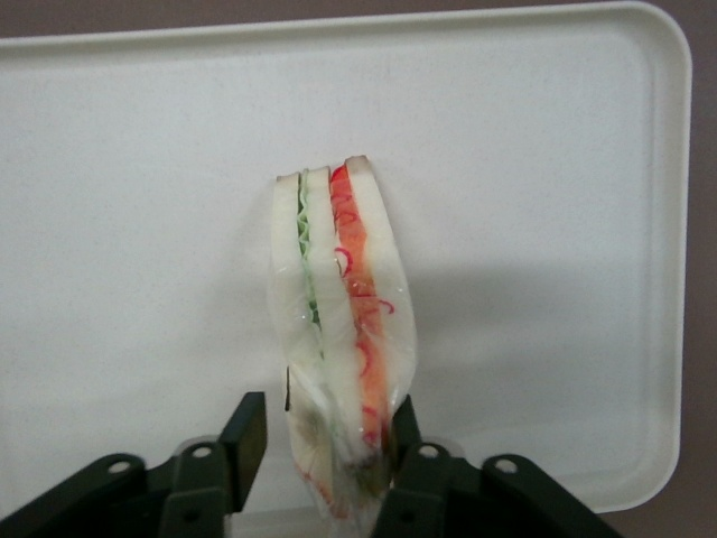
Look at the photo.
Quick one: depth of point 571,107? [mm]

I'd say 217 millimetres.

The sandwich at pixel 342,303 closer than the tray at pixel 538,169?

Yes.

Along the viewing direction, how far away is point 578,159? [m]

I'd say 0.220 metres.

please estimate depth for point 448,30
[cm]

I'd say 20.8 centimetres.

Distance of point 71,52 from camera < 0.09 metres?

No.

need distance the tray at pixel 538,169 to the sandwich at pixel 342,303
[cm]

It comes to 13.5 centimetres.

